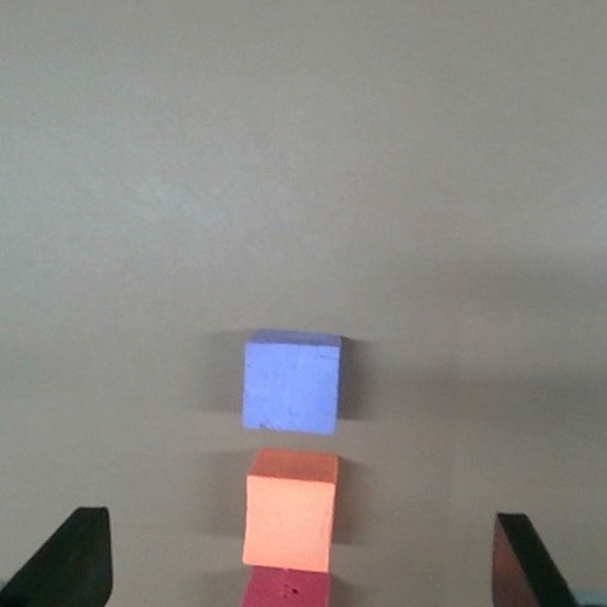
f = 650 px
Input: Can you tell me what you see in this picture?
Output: Three cube-like blocks, one blue, one orange and one dark pinkish-red, are lined up on a plain grey surface, with two dark gripper fingers at the lower left and right.
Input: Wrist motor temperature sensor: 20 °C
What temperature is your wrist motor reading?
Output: 20 °C
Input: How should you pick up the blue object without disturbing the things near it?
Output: Grip its left and right sides
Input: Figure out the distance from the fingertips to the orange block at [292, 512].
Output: 28.6 centimeters
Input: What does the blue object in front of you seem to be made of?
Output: It looks like painted wood, though it could be another solid material.
